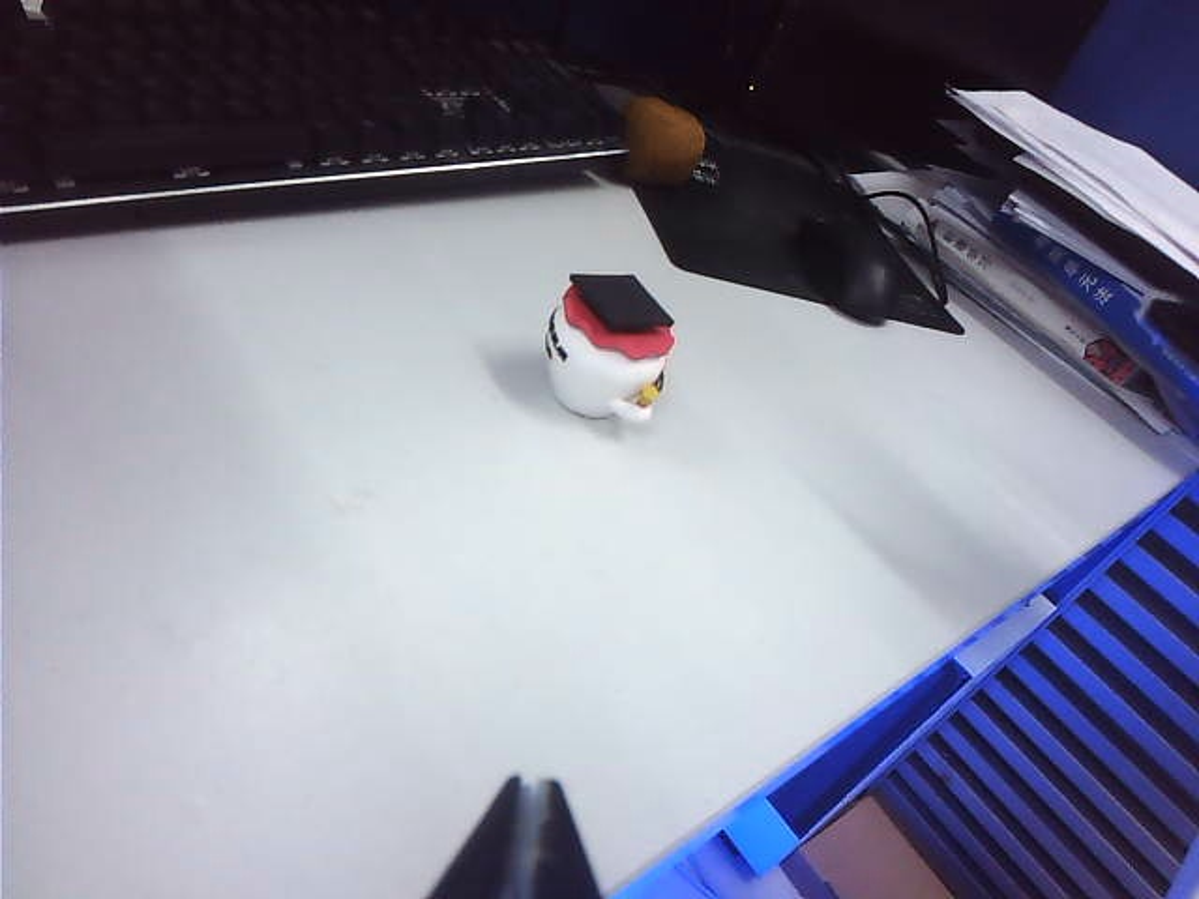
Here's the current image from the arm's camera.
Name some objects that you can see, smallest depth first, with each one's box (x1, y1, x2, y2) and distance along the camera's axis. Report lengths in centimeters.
1. white figurine: [545, 275, 674, 421]; 34.7 cm
2. black keyboard: [0, 0, 624, 236]; 35.0 cm
3. black computer mouse: [796, 215, 897, 326]; 60.8 cm
4. black mouse pad: [637, 135, 963, 333]; 63.2 cm
5. book: [995, 214, 1199, 436]; 64.0 cm
6. white paper stack: [950, 90, 1199, 277]; 67.1 cm
7. book: [875, 191, 1177, 433]; 71.3 cm
8. black monitor: [742, 0, 1105, 152]; 77.0 cm

